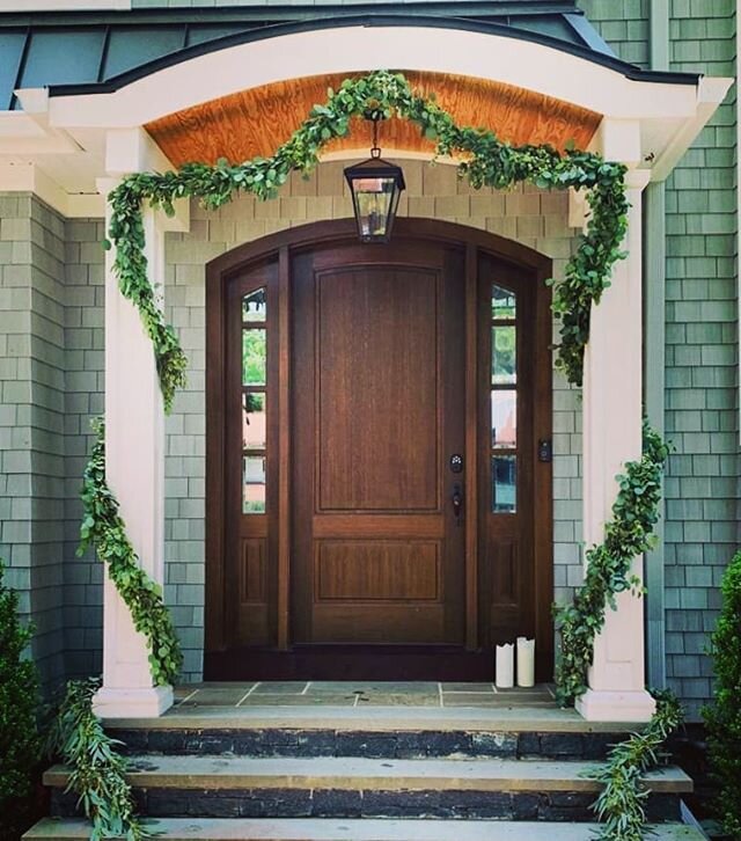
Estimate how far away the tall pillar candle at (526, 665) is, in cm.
496.9
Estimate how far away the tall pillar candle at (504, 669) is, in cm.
498.0
